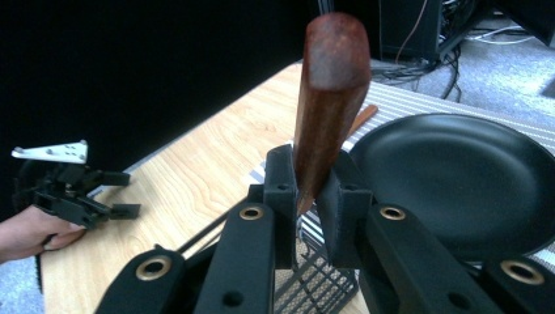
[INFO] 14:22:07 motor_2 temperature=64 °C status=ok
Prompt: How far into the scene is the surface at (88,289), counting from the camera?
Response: Looking through the camera, the surface at (88,289) is about 0.365 metres away.

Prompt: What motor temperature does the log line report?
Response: The log line reports a motor temperature of 64 °C.

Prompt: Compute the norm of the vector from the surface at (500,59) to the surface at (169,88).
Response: The Euclidean distance from the surface at (500,59) to the surface at (169,88) measures 1.588 metres.

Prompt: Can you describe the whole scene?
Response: In the foreground, black gripper jaws hold a brown wooden handle over a light wood table, with a dark mesh-like or slotted item below. A round black dish or pan sits on a striped cloth to the right, and a person's hand with another black gripper-like device is at the left. Cables lie on the floor in the background.

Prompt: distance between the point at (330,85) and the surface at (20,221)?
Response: A string stretched from the point at (330,85) to the surface at (20,221) would measure 0.506 metres.

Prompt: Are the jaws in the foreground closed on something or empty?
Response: Closed on something

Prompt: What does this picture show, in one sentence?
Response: A black gripper holds a brown wooden handle above a light wooden table, with a round black dish or pan to the right.

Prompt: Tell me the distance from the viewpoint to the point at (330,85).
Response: Looking through the camera, the point at (330,85) is about 0.053 metres away.

